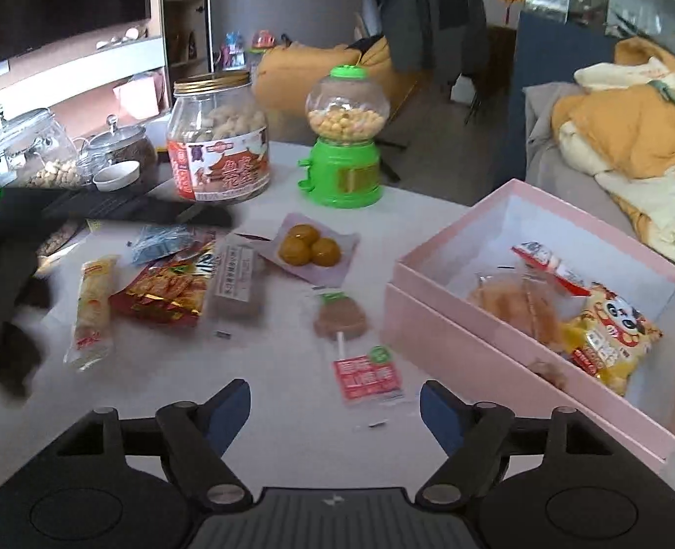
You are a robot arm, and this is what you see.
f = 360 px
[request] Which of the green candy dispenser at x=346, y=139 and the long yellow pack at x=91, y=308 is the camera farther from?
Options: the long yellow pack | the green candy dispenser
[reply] the green candy dispenser
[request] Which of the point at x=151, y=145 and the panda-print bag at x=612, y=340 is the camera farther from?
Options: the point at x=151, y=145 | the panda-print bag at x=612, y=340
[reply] the point at x=151, y=145
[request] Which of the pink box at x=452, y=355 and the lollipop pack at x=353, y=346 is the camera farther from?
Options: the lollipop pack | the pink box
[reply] the lollipop pack
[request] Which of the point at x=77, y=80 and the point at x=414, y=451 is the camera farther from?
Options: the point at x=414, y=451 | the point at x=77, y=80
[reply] the point at x=77, y=80
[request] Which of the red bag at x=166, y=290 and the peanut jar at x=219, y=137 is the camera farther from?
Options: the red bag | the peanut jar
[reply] the peanut jar
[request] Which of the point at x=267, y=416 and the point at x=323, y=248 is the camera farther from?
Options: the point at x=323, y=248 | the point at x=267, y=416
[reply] the point at x=323, y=248
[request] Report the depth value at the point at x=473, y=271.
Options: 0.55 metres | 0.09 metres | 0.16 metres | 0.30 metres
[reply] 0.30 metres
